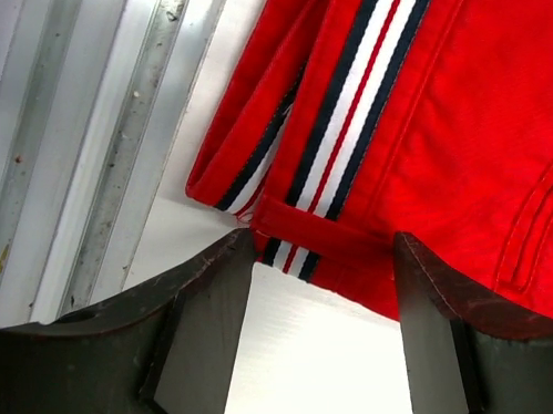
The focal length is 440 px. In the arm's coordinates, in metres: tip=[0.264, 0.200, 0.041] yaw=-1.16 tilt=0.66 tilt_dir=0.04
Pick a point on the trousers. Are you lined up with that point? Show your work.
Trousers: pixel (511, 89)
Spot straight below the gripper: (319, 239)
Offset right in the image ≈ 0.070 m
Offset up in the image ≈ 0.050 m
Image right, in the arm's axes = (cos(yaw), sin(yaw)) = (cos(-1.16), sin(-1.16)) = (0.399, -0.917)
Image up, in the arm's axes = (-sin(yaw), cos(yaw)) = (0.917, 0.399)
Move = offset right × image right + offset up × image up = 0.070 × (0.399, -0.917) + 0.050 × (0.917, 0.399) = (0.074, -0.044) m
Goal = tip + move = (0.264, 0.200) + (0.074, -0.044) = (0.338, 0.156) m
Distance to move = √(0.074² + (-0.044)²) = 0.086 m
Lined up (within 0.02 m)? 0.086 ≥ 0.02, so no
